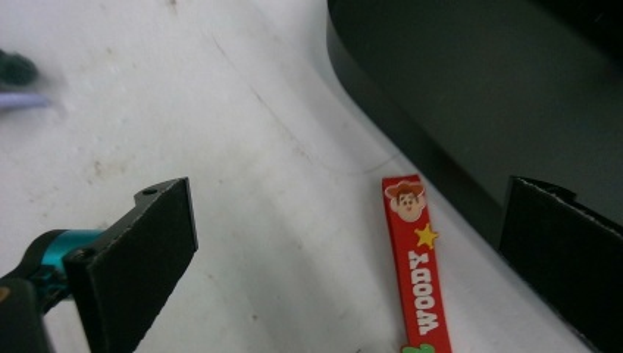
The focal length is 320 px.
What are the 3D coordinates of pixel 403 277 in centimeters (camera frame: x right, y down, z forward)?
(3.8, 4.2, 13.1)

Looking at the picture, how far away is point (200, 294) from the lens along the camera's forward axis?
139 mm

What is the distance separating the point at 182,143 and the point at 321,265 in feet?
0.30

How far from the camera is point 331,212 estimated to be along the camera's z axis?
15.0 cm

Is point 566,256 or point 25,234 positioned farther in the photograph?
point 25,234

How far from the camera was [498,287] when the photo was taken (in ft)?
0.45

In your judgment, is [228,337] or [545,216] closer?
[545,216]

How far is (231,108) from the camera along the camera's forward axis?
0.17m

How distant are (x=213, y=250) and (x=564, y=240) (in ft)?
0.42

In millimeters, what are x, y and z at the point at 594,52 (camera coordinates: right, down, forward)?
(157, -69, 176)

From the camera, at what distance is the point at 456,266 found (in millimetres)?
141

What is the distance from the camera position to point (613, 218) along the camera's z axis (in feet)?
0.48

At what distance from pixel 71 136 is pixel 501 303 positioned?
0.733 ft

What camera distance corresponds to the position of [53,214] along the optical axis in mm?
153

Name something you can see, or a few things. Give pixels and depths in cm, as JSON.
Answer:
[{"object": "red rubber strap marked WOODY", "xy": [418, 265], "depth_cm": 13.1}, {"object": "black oval tray", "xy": [470, 88], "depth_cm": 17.1}]

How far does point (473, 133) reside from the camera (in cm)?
16.2

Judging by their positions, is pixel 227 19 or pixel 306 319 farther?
pixel 227 19

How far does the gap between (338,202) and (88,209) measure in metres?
0.12
